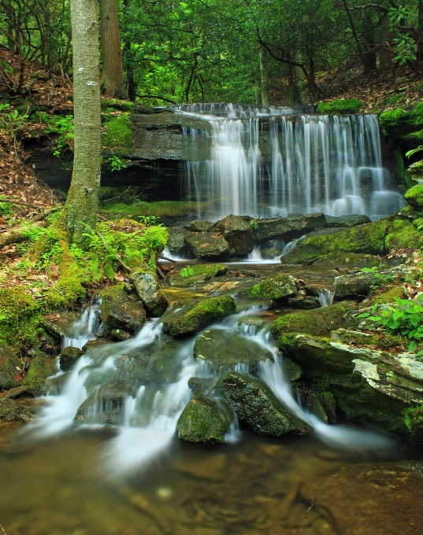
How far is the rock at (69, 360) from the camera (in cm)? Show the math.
Edge pixels: (78, 347), (60, 369)
Actual size ≈ 33.9 cm
Size in pixels = √((78 − 60)² + (369 − 347)²) = 28 px
Focal length ≈ 400 px
Depth = focal length × actual size ÷ size in pixels = 400 × 33.9 ÷ 28 = 484.3 cm
